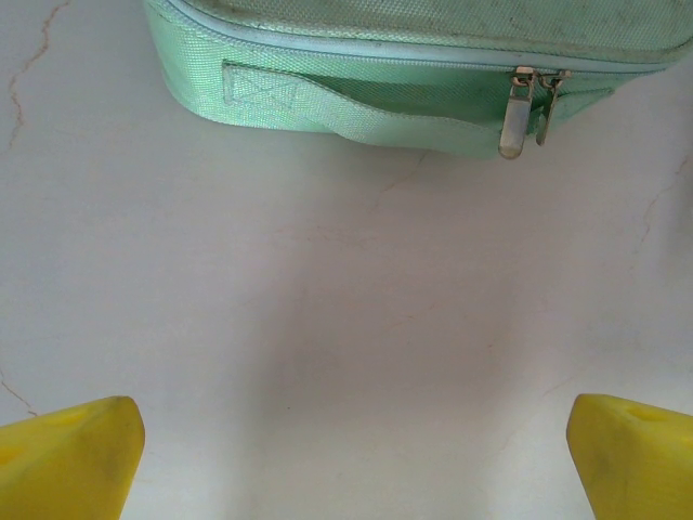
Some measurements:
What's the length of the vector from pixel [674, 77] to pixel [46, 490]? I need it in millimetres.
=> Approx. 404mm
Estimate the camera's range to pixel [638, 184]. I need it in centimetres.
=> Approx. 28.4cm
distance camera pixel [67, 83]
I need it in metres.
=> Approx. 0.205m
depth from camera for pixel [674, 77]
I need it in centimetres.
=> Approx. 30.3cm
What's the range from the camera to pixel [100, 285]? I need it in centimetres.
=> Approx. 19.8cm
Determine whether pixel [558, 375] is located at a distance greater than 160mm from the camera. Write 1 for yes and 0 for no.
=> 1
